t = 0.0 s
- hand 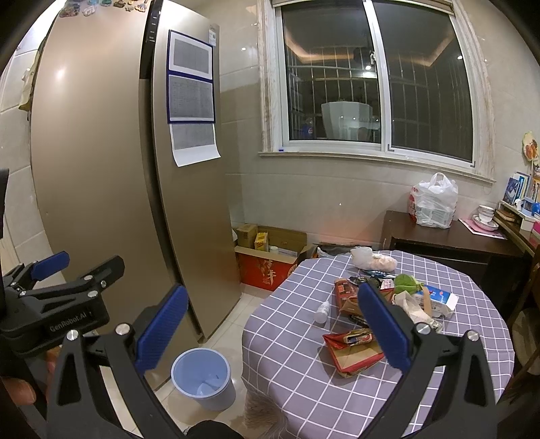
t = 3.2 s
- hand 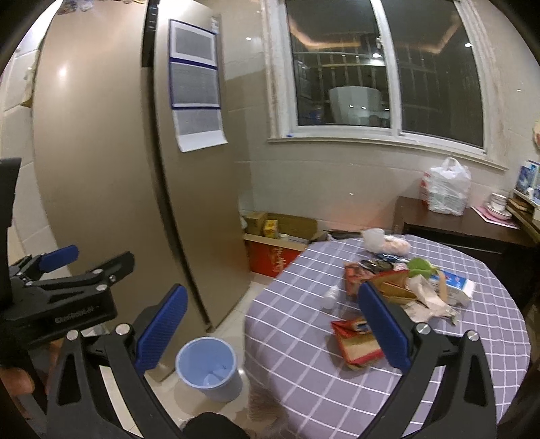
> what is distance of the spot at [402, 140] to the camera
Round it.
The camera is 93 cm from the spot at [402, 140].
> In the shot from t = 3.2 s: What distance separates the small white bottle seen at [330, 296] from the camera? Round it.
Roughly 32 cm.
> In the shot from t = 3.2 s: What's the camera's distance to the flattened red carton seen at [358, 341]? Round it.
Roughly 22 cm from the viewpoint.
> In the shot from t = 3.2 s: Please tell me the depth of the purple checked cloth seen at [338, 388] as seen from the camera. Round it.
Depth: 19 cm.
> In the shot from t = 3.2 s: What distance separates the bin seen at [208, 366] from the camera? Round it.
80 cm from the camera.
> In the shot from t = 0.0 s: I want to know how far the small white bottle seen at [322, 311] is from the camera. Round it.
Approximately 35 cm.
